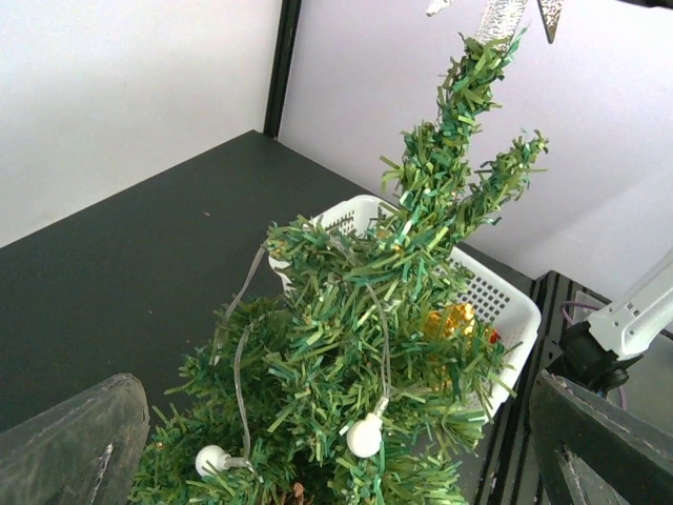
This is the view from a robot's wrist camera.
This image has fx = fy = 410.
How far away does point (197,141) sit from the point where this was shot? Reply in plain English. Answer: About 0.832 m.
I'd like the distance from the camera to point (534,469). Reply in plain English. Answer: 0.545 m.
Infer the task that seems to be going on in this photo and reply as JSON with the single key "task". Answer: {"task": "decorating a small artificial Christmas tree"}
Which sits closer to the camera, the tree at (368,347) or point (452,120), in this frame? Reply in plain English. Answer: Point (452,120), it seems.
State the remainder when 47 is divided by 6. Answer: The remainder is 5.
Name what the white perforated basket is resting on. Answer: a dark tabletop
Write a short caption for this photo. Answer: Gripper's view of a tabletop artificial tree
